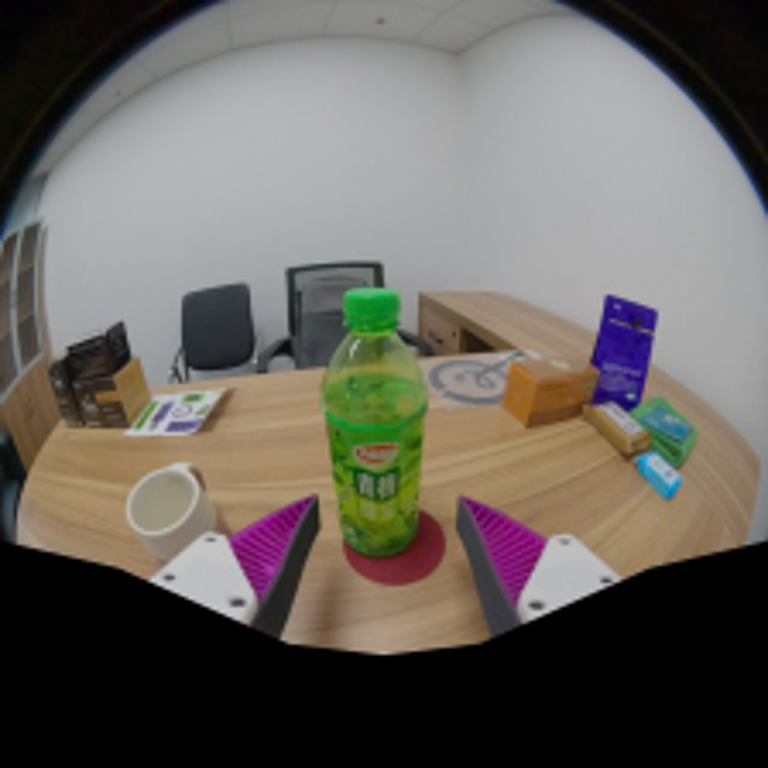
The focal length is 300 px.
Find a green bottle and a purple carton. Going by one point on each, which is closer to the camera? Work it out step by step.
Green bottle: pixel (375, 430), depth: about 15.6 cm
Purple carton: pixel (625, 348), depth: about 37.9 cm
Comparison: 15.6 < 37.9
Answer: green bottle
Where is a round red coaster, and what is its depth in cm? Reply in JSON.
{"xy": [402, 570], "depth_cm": 20.4}
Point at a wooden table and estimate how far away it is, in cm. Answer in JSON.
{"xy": [516, 464], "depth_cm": 31.7}
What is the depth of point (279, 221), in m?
1.34
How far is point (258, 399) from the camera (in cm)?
45.3
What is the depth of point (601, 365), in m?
0.41
